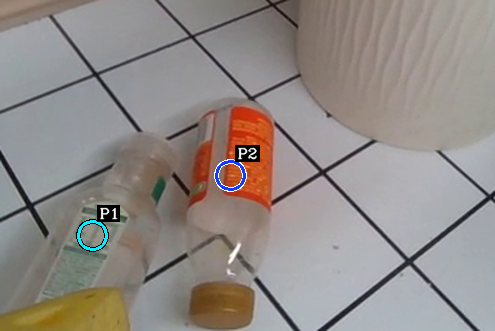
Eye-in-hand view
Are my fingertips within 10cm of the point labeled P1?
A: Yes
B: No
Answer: B
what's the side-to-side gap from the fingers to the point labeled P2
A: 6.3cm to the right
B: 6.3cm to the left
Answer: B
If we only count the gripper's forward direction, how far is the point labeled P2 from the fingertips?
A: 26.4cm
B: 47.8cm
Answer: A
